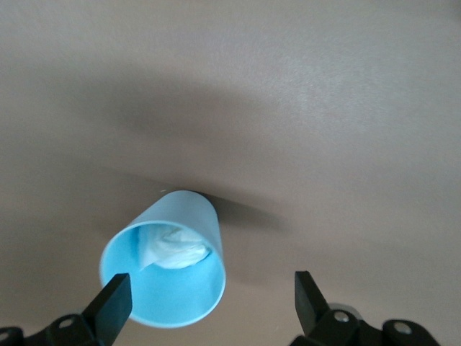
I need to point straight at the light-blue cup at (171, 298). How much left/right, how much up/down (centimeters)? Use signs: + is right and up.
[-3.2, -3.2]
